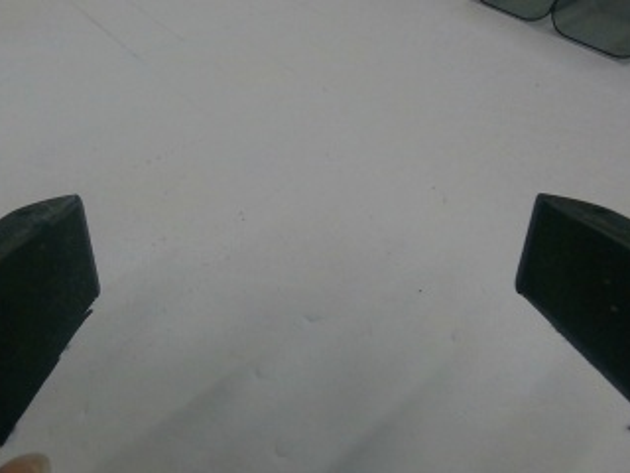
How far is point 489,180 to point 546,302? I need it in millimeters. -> about 121 mm
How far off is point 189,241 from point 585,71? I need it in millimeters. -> about 250 mm
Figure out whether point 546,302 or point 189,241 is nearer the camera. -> point 546,302
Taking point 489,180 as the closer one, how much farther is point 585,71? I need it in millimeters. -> about 70 mm
